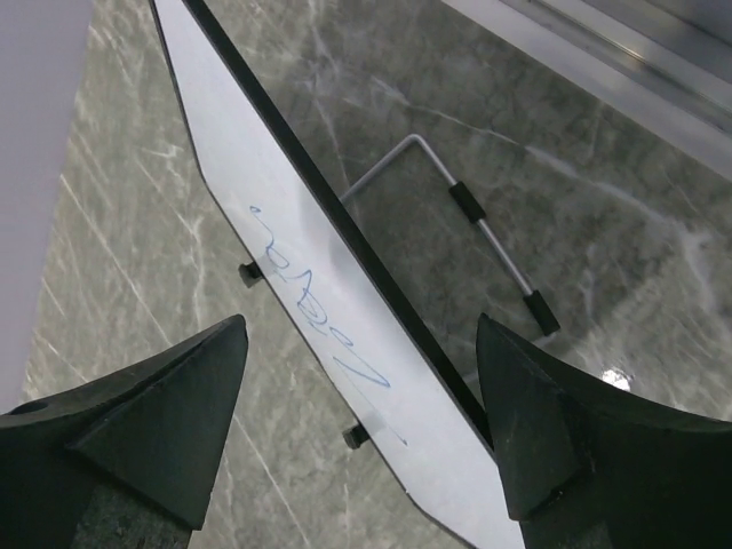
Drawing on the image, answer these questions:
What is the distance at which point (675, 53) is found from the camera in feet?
0.71

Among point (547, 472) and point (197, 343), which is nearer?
point (547, 472)

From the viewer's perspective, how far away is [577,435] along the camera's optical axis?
0.07 metres

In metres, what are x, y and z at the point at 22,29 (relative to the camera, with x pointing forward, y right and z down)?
(0.377, -0.299, -0.206)

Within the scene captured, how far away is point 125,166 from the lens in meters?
0.43

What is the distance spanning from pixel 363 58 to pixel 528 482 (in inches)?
10.66

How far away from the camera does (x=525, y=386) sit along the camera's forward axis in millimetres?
99

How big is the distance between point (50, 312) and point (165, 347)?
218mm

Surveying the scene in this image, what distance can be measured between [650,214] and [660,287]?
0.04 m

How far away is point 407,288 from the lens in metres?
0.31

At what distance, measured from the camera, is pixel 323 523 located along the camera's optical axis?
409mm

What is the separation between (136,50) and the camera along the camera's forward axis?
1.268 feet

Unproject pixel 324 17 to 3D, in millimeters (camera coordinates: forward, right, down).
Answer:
(297, -34, -170)

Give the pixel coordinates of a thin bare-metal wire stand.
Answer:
(503, 253)

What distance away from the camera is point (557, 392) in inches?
3.32

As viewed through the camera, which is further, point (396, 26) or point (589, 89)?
point (396, 26)

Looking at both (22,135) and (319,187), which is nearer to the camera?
(319,187)

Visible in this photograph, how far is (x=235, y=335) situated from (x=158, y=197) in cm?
33.5
